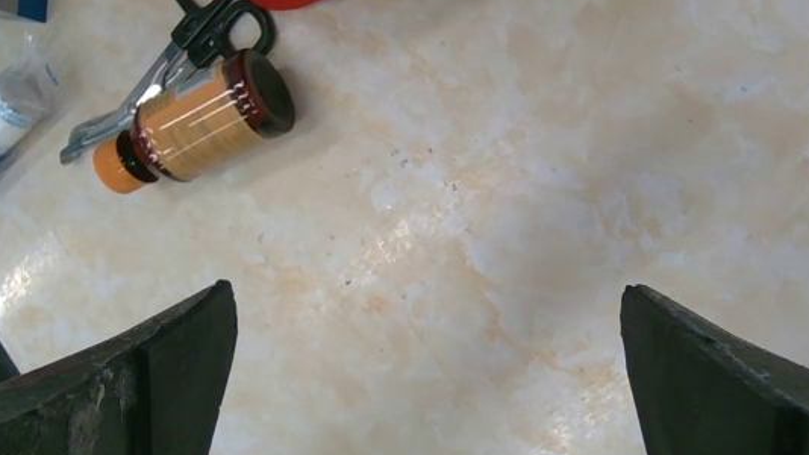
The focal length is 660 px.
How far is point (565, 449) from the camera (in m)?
0.320
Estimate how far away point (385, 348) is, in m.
0.337
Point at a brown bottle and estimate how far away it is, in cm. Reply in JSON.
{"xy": [228, 109], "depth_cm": 30.2}
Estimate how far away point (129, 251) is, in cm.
36.7
